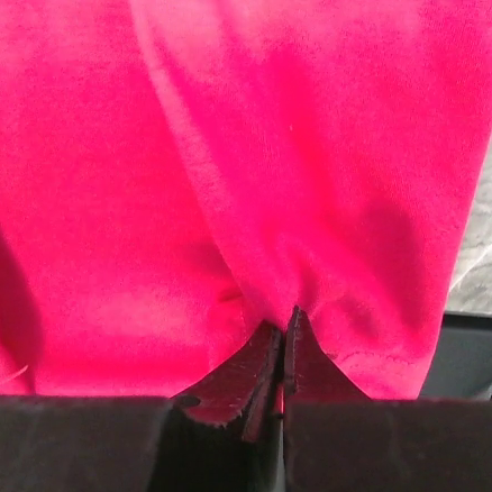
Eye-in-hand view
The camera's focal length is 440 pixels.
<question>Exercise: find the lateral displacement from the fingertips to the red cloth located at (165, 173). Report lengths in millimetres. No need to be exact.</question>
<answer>left by 36 mm</answer>
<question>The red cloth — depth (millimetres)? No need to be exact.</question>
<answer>132 mm</answer>
